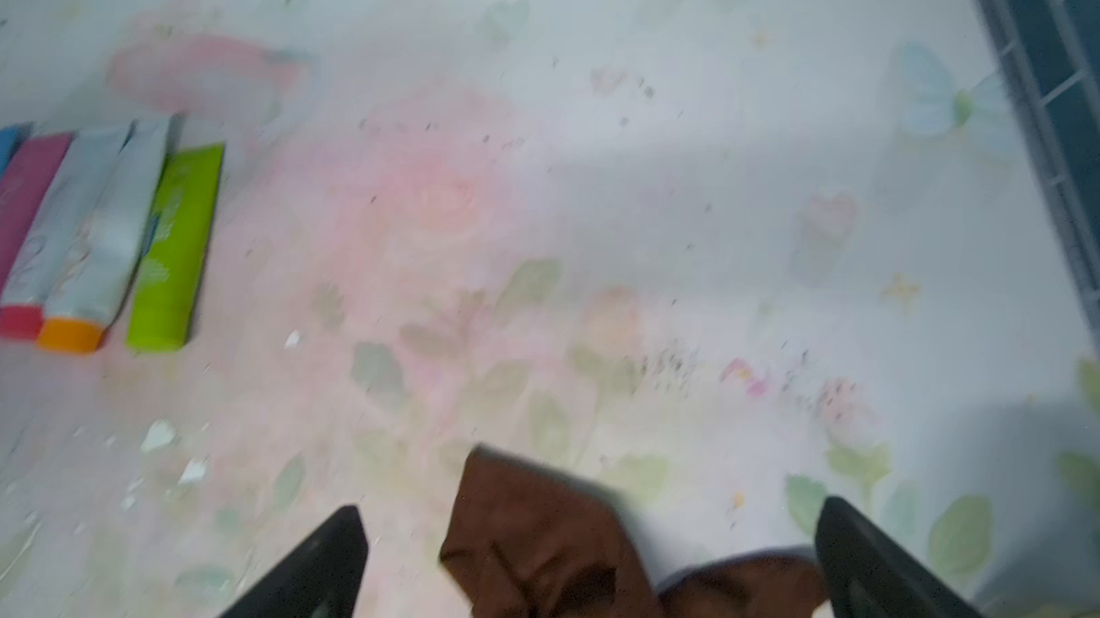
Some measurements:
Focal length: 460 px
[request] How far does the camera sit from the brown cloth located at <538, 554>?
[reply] ~27.8 centimetres
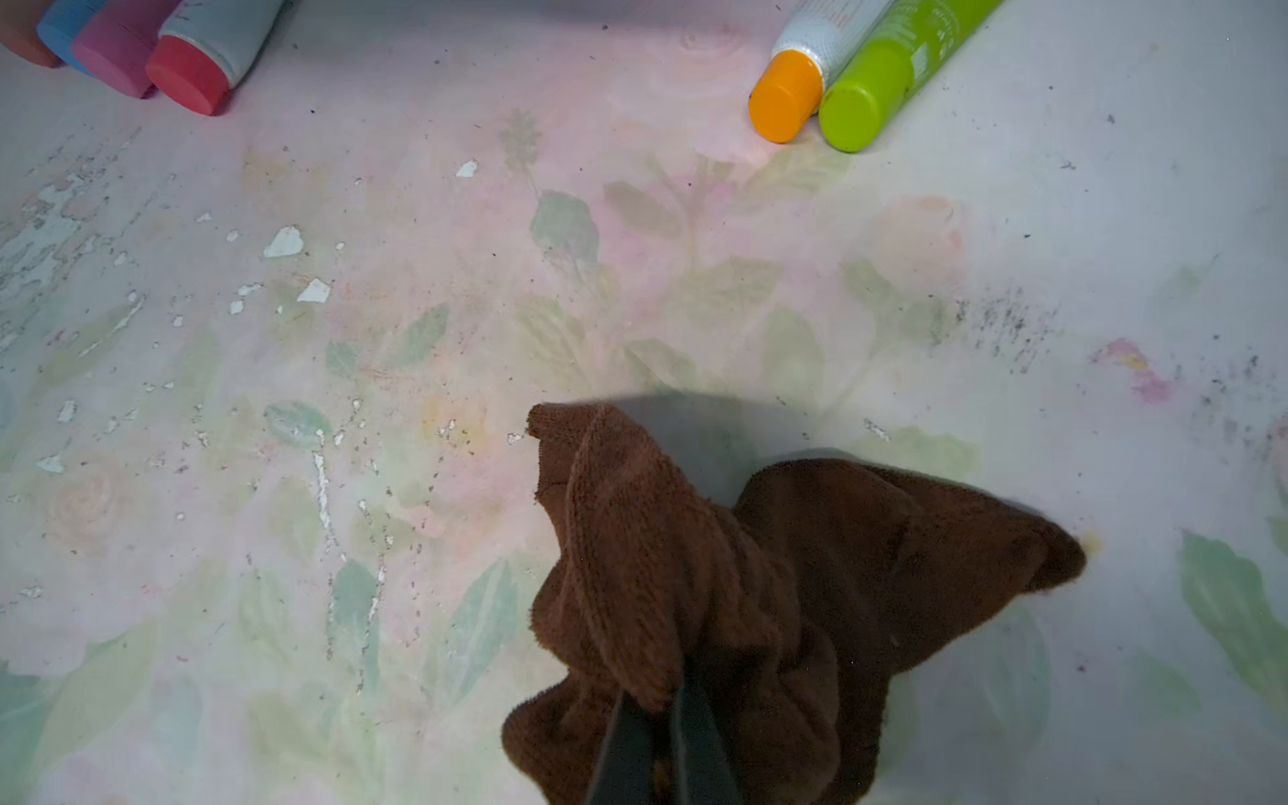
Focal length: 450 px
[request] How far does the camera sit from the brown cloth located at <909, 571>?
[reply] ~16.3 centimetres
